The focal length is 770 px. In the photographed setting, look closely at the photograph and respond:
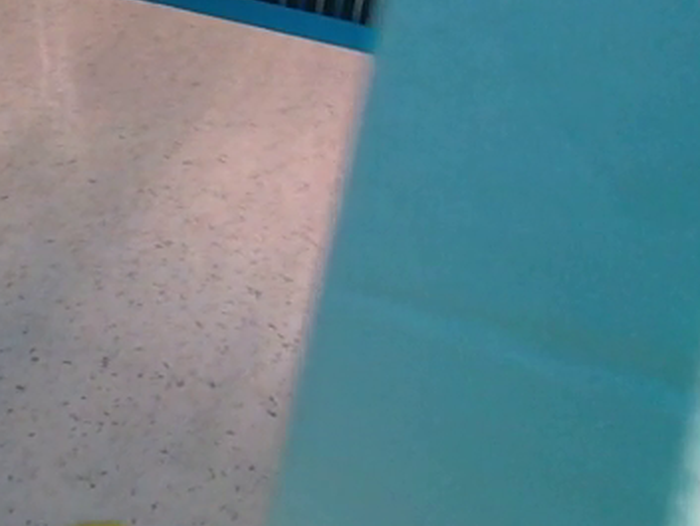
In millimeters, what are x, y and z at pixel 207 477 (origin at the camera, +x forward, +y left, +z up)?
(378, 71, -107)

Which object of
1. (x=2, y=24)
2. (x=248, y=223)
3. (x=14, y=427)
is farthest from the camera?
(x=2, y=24)

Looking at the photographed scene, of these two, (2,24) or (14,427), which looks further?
(2,24)

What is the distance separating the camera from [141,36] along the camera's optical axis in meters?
0.664

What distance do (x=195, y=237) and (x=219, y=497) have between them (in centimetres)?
18.6

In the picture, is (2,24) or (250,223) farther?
(2,24)

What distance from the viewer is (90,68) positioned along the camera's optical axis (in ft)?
2.025

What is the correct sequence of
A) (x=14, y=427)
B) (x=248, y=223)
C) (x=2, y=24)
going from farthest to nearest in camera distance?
(x=2, y=24)
(x=248, y=223)
(x=14, y=427)

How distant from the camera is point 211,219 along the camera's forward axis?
1.679 ft

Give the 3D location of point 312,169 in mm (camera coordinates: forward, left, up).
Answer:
(568, 29, 68)

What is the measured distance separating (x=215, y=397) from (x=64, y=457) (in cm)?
8.5

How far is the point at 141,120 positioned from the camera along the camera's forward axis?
1.901ft

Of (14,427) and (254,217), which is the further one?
(254,217)

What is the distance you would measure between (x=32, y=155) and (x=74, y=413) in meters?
0.225

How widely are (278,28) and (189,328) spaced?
0.379 m

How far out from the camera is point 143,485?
368mm

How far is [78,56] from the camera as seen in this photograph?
2.056 feet

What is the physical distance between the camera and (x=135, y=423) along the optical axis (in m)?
0.391

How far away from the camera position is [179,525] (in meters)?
0.357

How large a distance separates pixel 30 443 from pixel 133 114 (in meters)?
0.294

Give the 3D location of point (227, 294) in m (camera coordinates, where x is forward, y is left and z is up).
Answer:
(0.466, 0.075, -0.019)

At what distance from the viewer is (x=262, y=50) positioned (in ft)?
2.220

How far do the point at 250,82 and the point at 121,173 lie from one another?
0.158 meters
